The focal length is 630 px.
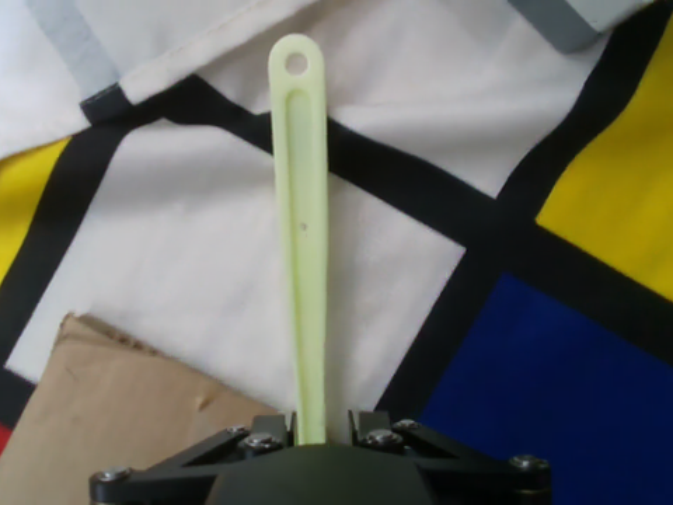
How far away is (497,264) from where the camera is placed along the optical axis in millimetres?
287

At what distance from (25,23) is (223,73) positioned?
0.084m

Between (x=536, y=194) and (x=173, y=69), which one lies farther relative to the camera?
(x=536, y=194)

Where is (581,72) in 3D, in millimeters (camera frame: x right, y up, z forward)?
(107, 79, 278)

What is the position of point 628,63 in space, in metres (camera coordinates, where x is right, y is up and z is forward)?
(0.126, 0.081, 0.274)

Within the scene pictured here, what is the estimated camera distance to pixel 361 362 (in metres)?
0.292

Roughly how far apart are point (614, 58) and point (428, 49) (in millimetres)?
80

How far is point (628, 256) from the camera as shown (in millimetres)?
286

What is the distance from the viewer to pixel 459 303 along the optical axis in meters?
0.289

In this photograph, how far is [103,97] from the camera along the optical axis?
0.266 meters

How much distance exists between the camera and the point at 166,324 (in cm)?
29.2

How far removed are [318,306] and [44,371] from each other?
0.465 feet

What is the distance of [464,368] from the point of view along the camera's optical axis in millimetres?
291

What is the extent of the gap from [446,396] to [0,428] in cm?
20.8

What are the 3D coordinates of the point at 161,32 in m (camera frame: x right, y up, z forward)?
(-0.073, 0.092, 0.264)

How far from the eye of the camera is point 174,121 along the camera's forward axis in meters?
0.276

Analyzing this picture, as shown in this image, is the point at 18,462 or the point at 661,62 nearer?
the point at 661,62

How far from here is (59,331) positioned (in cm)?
28.9

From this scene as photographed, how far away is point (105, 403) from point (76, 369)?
20 mm

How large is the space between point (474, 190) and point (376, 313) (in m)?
0.071
